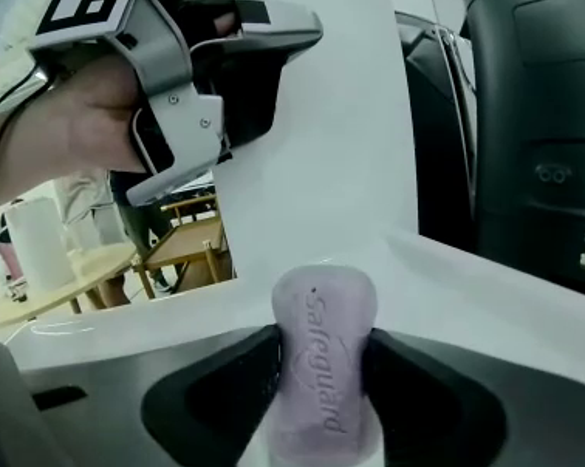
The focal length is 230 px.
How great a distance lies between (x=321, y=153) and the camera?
31.1 cm

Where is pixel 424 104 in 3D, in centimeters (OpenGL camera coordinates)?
(30.7, 30.6, -45.1)

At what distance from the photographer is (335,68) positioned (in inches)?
11.18

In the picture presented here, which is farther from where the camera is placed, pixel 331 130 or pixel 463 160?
pixel 463 160

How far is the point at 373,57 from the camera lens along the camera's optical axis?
28.3 centimetres

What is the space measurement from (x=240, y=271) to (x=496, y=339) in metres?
0.30

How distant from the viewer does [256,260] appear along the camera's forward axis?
1.071 ft

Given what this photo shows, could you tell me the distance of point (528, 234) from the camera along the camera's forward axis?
0.792ft

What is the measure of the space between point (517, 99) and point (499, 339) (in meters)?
0.32

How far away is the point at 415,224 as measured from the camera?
1.182 feet

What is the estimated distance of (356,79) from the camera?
0.29 meters

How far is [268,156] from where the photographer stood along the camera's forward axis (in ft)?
0.98

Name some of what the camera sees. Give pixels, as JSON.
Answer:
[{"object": "white counter", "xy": [539, 320]}, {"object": "pale purple soap bar", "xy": [324, 359]}]

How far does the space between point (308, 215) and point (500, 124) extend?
32.1 centimetres

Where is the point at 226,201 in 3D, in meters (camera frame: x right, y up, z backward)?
(-0.087, 0.041, -0.303)

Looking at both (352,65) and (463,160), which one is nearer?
(352,65)

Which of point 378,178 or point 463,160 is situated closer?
point 378,178

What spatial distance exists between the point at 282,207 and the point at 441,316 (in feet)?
0.75
